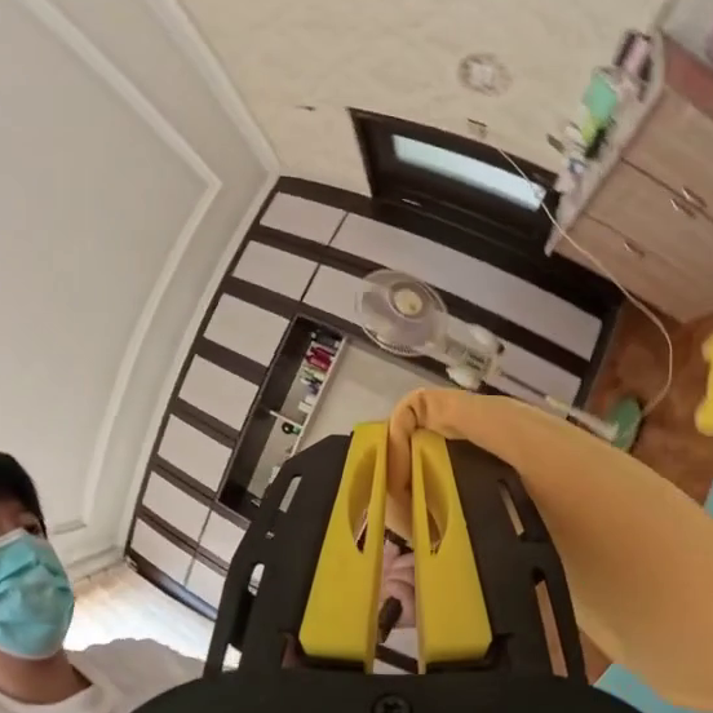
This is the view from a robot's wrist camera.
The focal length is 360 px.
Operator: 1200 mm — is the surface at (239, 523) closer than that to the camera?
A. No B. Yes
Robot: A
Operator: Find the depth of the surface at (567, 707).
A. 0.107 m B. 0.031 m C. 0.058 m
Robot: B
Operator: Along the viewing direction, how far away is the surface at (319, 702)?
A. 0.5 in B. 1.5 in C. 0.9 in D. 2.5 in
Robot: B
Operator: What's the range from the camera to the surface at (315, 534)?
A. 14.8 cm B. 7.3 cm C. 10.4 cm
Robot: B
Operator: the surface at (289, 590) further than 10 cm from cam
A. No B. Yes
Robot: A
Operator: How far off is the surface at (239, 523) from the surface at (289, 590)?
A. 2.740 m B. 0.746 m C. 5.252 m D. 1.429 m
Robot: A
